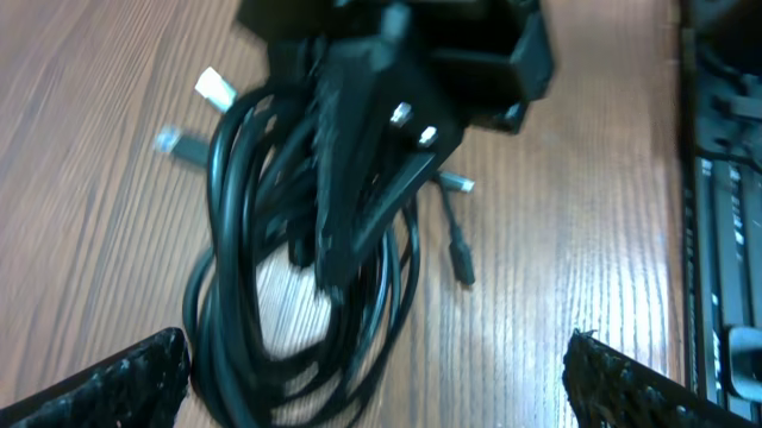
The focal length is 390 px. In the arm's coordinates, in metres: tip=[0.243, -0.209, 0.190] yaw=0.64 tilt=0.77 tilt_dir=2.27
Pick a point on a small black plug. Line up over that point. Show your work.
Small black plug: at (458, 247)
Going straight down, the gripper lands at: (393, 344)
Gap right in the picture ≈ 0.051 m
Gap up in the picture ≈ 0.073 m
Picture right, in the arm's axes = (cos(yaw), sin(yaw)) = (cos(0.64), sin(0.64)) = (0.802, 0.597)
Picture up, in the arm's axes = (-sin(yaw), cos(yaw)) = (-0.597, 0.802)
Move = gap right × picture right + gap up × picture up = 0.051 × (0.802, 0.597) + 0.073 × (-0.597, 0.802) = (-0.003, 0.089) m
Goal = tip + move = (0.243, -0.209) + (-0.003, 0.089) = (0.240, -0.120) m
Length of the move = √((-0.003)² + 0.089²) = 0.089 m
Already lined up (within 0.02 m)? 0.089 ≥ 0.02, so no
